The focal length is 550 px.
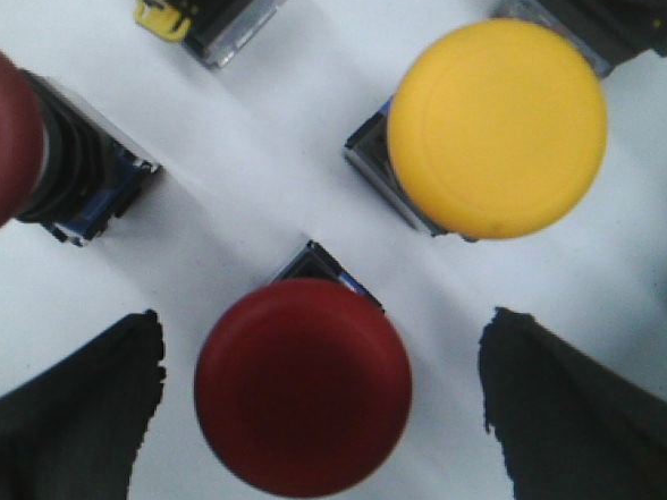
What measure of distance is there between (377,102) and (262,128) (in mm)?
36

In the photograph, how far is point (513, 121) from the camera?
0.315ft

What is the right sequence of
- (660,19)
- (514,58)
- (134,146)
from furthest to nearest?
1. (134,146)
2. (660,19)
3. (514,58)

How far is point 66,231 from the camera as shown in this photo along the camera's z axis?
0.145 meters

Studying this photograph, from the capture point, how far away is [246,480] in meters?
0.099

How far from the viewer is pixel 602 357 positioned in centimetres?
18.0

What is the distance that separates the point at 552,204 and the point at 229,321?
60mm

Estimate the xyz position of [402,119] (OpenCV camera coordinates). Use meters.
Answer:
(0.012, -0.023, 0.097)

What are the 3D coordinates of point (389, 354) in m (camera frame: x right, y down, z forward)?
(0.010, 0.018, 0.098)

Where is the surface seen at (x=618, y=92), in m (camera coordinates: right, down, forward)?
(0.089, -0.049, 0.174)

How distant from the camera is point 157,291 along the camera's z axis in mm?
170

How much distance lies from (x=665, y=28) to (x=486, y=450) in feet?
0.422

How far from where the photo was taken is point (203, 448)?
174 millimetres

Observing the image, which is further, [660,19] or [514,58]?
[660,19]

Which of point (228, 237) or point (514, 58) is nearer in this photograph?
point (514, 58)

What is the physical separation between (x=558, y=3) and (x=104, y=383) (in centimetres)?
13.6

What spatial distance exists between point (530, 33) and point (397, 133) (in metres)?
0.029

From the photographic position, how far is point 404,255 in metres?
0.174

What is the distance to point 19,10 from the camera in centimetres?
16.1

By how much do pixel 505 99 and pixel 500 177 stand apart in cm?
1.4

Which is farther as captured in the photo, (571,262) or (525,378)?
(571,262)

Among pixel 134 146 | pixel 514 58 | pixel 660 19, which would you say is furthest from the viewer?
pixel 134 146

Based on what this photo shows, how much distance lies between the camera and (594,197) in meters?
0.176
